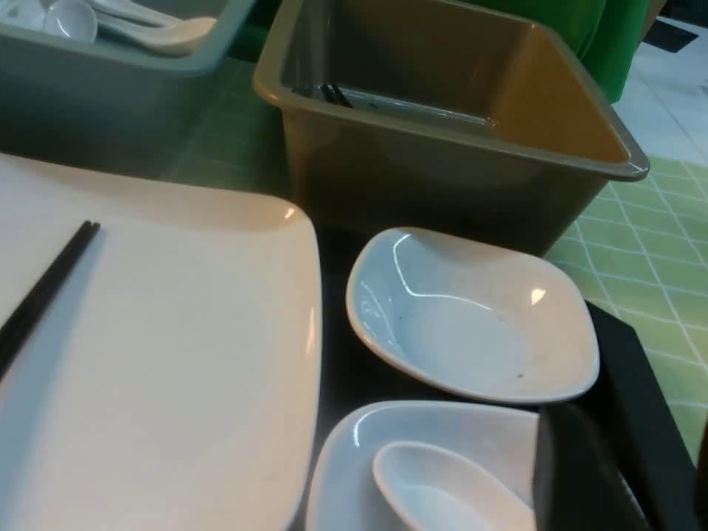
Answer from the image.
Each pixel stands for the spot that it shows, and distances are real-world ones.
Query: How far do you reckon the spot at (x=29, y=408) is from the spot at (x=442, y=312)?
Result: approximately 19.5 cm
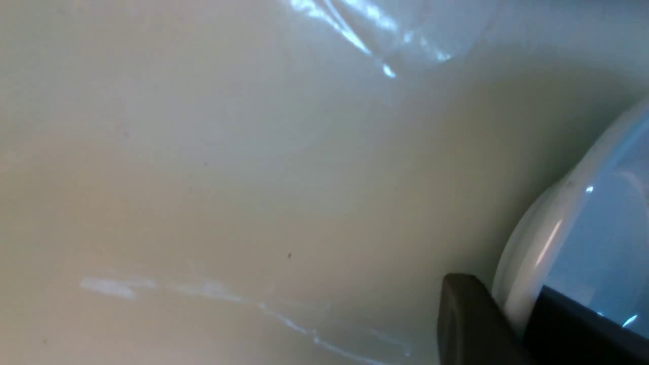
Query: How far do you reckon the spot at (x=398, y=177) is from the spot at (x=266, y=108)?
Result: approximately 3.8 cm
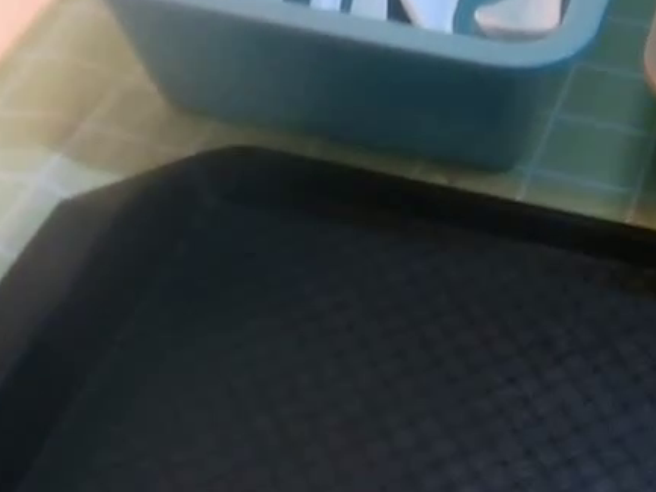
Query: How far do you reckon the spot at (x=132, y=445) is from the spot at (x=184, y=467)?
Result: approximately 2.2 cm
